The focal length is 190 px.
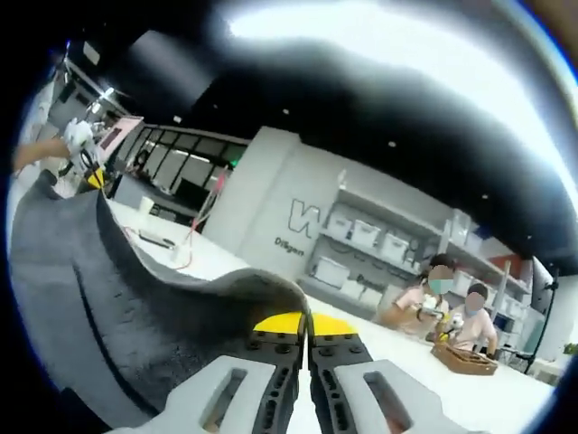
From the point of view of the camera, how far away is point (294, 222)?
225.1cm

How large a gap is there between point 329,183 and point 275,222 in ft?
2.634

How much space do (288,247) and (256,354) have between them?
7.031ft

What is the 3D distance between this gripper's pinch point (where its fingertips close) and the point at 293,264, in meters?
2.051

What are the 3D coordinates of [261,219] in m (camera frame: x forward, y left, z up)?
(2.330, 0.483, 0.071)

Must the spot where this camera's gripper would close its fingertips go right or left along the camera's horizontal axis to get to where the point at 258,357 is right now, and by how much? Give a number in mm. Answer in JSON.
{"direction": "left", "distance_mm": 28}

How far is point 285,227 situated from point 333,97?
1.604m

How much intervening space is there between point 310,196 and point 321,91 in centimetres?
125.8

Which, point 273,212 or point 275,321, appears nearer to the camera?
point 275,321

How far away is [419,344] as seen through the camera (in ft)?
1.681

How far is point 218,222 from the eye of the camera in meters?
2.369

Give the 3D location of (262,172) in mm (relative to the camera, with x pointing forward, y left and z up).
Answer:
(2434, 506, 698)

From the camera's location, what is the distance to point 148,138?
3.317m

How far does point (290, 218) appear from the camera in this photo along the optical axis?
2274 mm

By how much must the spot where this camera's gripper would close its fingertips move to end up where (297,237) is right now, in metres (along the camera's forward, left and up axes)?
(2.073, 0.046, -0.086)

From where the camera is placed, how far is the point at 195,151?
301.6 cm

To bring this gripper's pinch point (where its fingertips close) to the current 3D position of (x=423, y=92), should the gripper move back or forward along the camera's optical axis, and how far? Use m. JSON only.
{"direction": "forward", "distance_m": 1.046}

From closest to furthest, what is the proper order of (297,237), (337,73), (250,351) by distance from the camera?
1. (250,351)
2. (337,73)
3. (297,237)

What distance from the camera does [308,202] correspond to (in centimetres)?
228.4

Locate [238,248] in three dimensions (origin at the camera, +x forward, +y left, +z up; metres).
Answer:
(2.258, 0.758, -0.285)

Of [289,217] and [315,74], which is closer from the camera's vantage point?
[315,74]

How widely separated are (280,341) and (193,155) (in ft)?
12.385

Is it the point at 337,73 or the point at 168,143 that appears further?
the point at 168,143

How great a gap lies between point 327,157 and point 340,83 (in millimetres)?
1024

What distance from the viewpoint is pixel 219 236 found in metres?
2.327

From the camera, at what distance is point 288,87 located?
5.831 ft

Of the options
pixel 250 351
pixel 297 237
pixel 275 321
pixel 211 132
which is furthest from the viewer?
pixel 211 132
